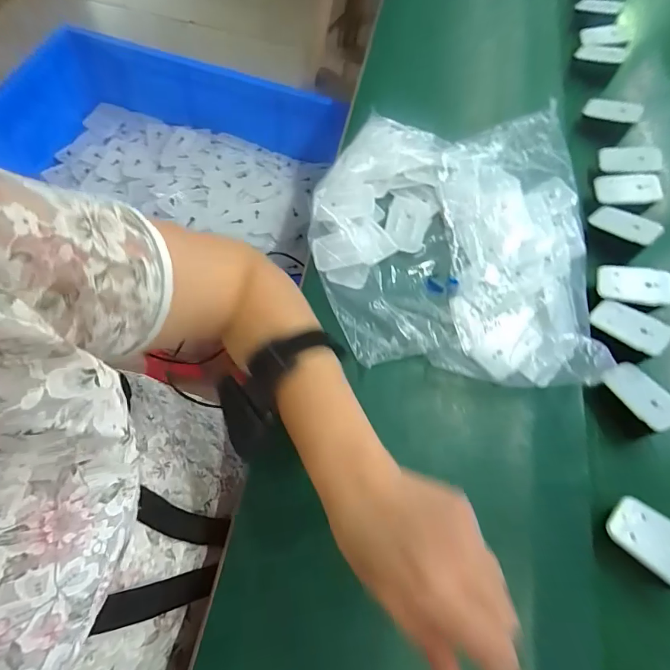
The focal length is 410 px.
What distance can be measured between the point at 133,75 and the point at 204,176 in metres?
0.24

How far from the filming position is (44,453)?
183 mm

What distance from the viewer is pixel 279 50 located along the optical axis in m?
1.59

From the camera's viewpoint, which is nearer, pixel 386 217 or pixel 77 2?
pixel 386 217

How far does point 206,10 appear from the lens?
64.57 inches

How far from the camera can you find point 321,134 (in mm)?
772

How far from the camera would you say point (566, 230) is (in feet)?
1.47

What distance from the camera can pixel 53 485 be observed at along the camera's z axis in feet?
0.63

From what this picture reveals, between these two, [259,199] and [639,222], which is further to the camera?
[259,199]

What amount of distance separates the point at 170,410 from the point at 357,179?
323 millimetres

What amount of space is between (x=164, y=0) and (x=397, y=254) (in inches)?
77.06

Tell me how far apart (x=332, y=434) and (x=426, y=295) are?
0.22 meters

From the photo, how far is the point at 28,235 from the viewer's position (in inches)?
6.48

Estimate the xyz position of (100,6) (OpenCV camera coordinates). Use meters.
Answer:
(-0.916, -1.282, 1.582)

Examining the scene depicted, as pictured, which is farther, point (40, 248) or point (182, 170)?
point (182, 170)

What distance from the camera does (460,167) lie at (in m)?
0.46

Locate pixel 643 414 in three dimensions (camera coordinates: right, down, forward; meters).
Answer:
(0.272, 0.070, 0.356)

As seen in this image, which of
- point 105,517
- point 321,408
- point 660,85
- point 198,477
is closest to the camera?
point 105,517

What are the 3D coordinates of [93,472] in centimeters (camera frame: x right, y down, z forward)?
(-12.3, 7.0, 20.6)

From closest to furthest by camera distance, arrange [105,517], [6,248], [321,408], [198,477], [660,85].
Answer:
[6,248]
[105,517]
[321,408]
[198,477]
[660,85]

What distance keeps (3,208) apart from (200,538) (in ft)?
0.97

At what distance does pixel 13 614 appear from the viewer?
18.9 cm

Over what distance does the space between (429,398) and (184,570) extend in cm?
26.0
